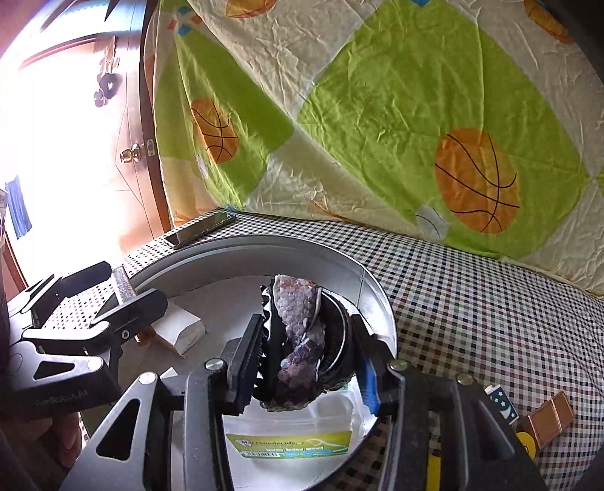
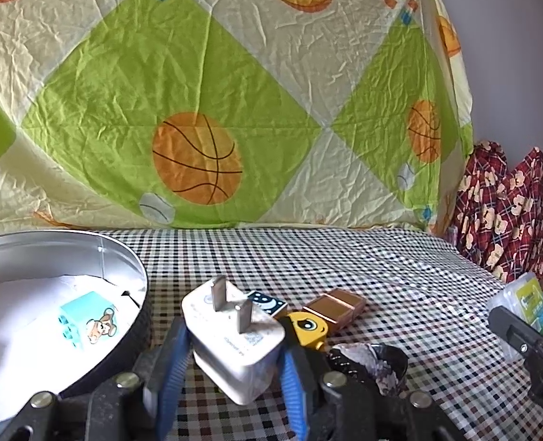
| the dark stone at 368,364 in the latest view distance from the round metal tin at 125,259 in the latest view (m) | 0.230 |
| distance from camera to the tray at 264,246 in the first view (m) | 0.270 |
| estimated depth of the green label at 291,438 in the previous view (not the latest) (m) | 0.096 |
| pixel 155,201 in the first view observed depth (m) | 0.609 |
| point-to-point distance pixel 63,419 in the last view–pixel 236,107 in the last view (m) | 0.485 |
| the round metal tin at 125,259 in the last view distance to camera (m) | 0.249 |
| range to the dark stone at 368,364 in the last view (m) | 0.187 |
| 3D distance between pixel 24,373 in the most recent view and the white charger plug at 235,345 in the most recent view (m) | 0.186 |
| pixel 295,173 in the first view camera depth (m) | 0.417 |
